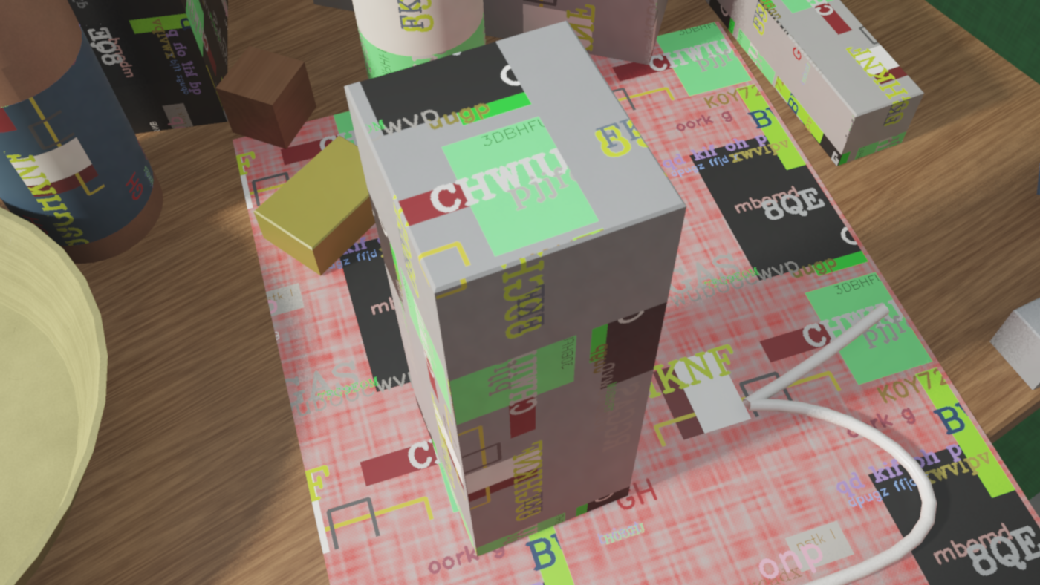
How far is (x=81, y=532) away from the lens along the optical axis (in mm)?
399

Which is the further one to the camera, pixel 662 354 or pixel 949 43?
pixel 949 43

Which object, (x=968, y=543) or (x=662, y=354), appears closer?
(x=968, y=543)

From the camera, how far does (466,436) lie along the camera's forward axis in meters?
0.30

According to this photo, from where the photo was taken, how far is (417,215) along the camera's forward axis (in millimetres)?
241

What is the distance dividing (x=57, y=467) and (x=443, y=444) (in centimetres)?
17.5

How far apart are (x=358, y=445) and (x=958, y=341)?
27.1 cm

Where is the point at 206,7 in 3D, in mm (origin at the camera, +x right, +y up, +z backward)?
(-163, 149, -509)

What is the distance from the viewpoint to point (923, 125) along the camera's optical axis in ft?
1.68

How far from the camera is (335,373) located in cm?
43.7

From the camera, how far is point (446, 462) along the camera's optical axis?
37.9cm

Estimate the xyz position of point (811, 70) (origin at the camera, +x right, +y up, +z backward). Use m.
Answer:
(0.146, 0.111, -0.489)

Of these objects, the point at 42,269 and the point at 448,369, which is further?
the point at 42,269

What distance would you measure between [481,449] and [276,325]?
17.7 cm

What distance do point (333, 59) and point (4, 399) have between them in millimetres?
245

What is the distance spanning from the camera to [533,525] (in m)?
0.39

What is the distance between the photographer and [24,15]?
374 mm
